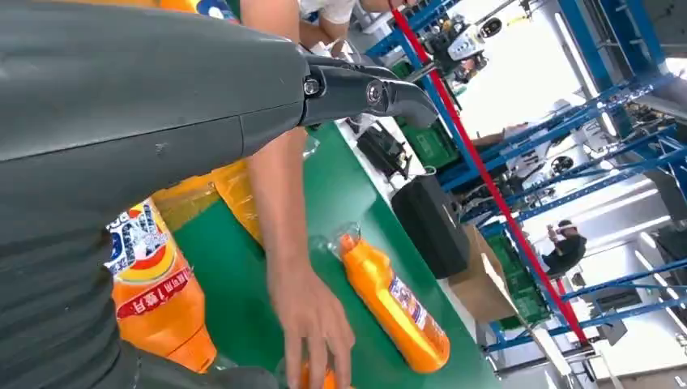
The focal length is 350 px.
checking depth order, point (154, 277) or point (421, 352) nearer the camera?
Options: point (421, 352) | point (154, 277)
=> point (154, 277)
Point (144, 245) — depth?
Options: 48.4 cm | 25.8 cm
=> 25.8 cm
Estimate depth: point (190, 252).
Options: 81.7 cm | 38.1 cm | 55.8 cm | 119.7 cm
=> 38.1 cm
Estimate the camera's range to point (164, 297).
Options: 46.1 cm | 14.6 cm | 26.0 cm
=> 26.0 cm
distance camera point (492, 288)
Options: 60.0 cm | 174.9 cm | 102.4 cm | 298.8 cm
=> 102.4 cm
Along the viewing direction, how far away is point (444, 147)?
Options: 466.8 cm | 149.2 cm | 263.9 cm | 825.8 cm
=> 263.9 cm
